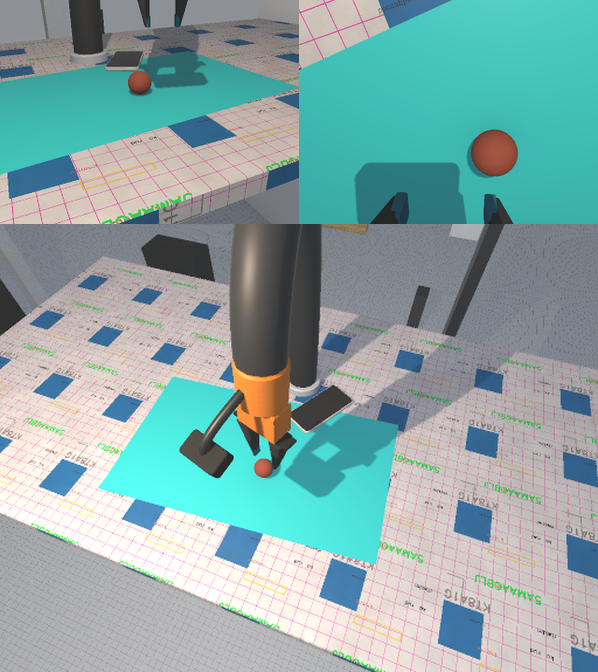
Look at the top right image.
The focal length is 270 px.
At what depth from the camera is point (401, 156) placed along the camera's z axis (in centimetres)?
26.3

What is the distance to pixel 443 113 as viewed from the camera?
24.5 centimetres

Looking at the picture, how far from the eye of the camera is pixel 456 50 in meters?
0.224

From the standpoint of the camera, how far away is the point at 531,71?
22.7cm

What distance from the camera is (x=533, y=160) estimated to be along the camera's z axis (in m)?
0.257

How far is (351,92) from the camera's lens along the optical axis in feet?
0.795

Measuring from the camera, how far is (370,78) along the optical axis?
23.7 cm

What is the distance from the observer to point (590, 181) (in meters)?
0.262

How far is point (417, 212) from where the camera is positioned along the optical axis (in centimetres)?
28.6
